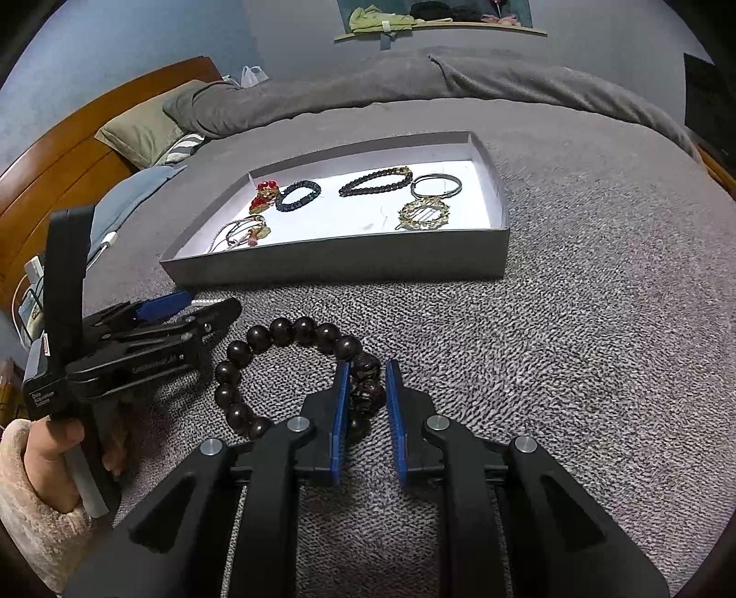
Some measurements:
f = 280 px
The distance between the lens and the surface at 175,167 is 30.6 inches.
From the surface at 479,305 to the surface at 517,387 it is 2.0 inches.
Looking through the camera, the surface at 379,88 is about 23.4 inches away.
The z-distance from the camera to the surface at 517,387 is 4.2 inches.
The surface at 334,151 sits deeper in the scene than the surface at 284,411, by 6.8 inches.
